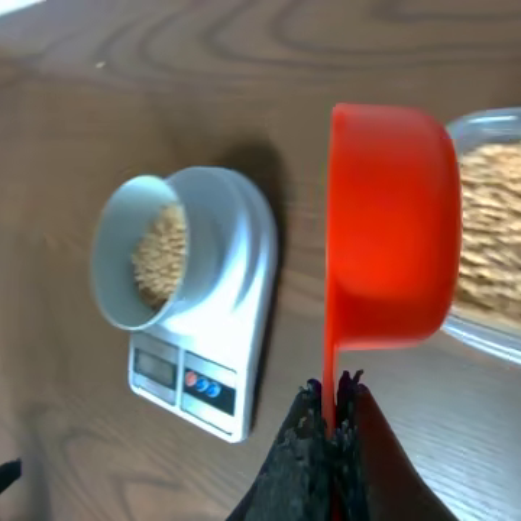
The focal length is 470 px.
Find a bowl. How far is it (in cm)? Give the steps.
Location: (145, 194)
Opposite edges: (155, 177), (155, 323)
Apparent span = 323 - 177 = 146 px
Physical span ~ 11.8 cm
Depth = focal length * physical span / apparent span = 470 * 11.8 / 146 = 38.0 cm
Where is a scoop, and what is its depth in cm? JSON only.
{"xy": [392, 174], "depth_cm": 9.1}
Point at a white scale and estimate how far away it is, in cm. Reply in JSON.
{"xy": [194, 356], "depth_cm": 40.3}
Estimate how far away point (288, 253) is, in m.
0.385
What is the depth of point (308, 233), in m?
0.375
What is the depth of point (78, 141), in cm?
58.7
